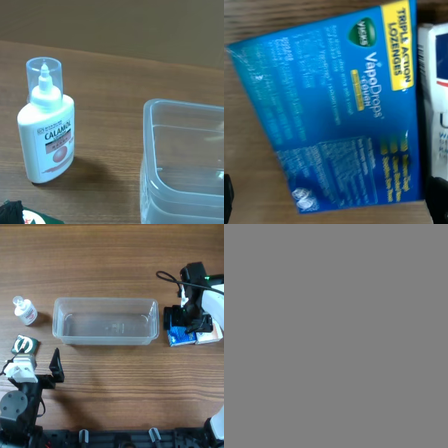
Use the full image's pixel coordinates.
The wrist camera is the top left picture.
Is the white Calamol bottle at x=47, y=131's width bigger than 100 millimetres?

No.

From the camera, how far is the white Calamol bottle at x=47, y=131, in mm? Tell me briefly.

Around 236 millimetres.

